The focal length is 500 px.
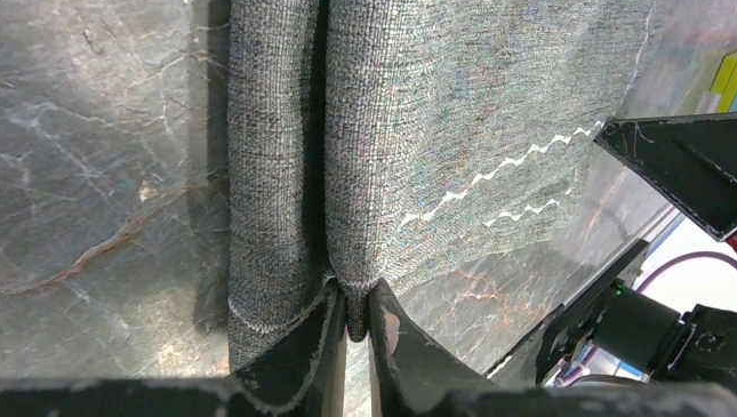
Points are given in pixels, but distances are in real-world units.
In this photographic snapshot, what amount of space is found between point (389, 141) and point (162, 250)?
63 mm

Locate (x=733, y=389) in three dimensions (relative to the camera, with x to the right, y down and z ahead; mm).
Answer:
(268, 133, 359)

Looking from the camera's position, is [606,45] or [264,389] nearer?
[264,389]

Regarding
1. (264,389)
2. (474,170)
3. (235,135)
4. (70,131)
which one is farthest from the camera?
(474,170)

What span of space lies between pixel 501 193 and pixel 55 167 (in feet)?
0.569

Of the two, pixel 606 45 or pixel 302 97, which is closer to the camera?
pixel 302 97

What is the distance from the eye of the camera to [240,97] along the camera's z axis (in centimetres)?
11.2

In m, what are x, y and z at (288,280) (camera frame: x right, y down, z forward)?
(-0.022, 0.020, 0.137)

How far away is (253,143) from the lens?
0.383 feet

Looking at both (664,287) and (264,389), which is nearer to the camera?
(264,389)

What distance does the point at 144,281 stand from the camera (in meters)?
0.118

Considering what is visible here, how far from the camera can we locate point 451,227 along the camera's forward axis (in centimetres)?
20.1

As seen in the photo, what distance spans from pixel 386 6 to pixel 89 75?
65mm

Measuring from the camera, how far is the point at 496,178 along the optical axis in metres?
0.209

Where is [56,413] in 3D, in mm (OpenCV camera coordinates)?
(-21, 13, 31)

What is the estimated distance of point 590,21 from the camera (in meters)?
0.211

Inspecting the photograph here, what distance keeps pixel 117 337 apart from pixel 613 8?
23.2 cm

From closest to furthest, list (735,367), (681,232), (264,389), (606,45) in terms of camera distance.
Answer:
(264,389) < (606,45) < (735,367) < (681,232)

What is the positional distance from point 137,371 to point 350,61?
0.316ft

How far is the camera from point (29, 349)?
4.09 inches

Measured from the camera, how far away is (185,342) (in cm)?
13.5

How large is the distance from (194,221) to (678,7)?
12.47 inches

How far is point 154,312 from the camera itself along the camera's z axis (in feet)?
0.404
